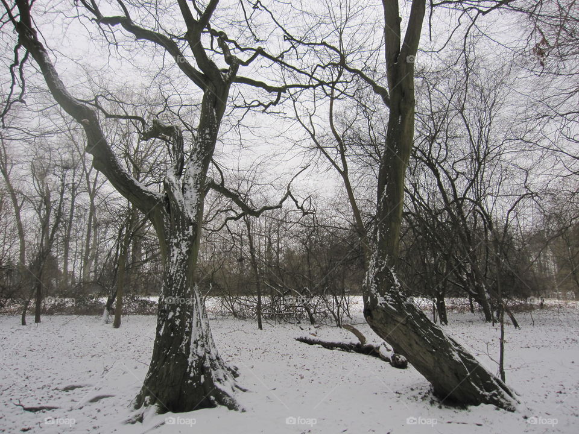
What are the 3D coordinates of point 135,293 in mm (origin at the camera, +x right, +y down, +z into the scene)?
(-8270, 4095, 17172)

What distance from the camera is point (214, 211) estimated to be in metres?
13.9

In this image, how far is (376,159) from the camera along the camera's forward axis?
11.3 metres

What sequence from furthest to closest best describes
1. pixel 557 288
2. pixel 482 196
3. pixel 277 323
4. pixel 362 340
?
pixel 557 288, pixel 277 323, pixel 482 196, pixel 362 340

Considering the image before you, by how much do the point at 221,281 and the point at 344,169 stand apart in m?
7.99

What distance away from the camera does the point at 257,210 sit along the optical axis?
757 cm

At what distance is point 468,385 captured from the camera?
13.3ft

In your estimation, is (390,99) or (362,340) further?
(362,340)

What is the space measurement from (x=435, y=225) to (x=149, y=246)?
489 inches

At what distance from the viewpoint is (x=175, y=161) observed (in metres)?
5.81

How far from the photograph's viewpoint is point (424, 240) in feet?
41.4

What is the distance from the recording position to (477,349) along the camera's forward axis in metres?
7.50

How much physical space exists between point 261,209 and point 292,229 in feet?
20.7

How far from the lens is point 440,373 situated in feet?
13.5

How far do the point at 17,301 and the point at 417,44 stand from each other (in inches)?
788

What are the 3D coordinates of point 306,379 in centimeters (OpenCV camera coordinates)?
(30, 296, 583)

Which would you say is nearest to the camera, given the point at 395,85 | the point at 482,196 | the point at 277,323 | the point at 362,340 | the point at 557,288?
the point at 395,85

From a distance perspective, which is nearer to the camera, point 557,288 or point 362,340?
point 362,340

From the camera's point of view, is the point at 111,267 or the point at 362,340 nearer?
the point at 362,340

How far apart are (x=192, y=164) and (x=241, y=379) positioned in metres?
3.86

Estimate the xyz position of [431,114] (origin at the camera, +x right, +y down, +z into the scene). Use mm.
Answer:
(5067, -3647, 11414)

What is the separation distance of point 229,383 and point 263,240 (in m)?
10.7

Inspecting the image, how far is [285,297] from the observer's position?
46.3 ft
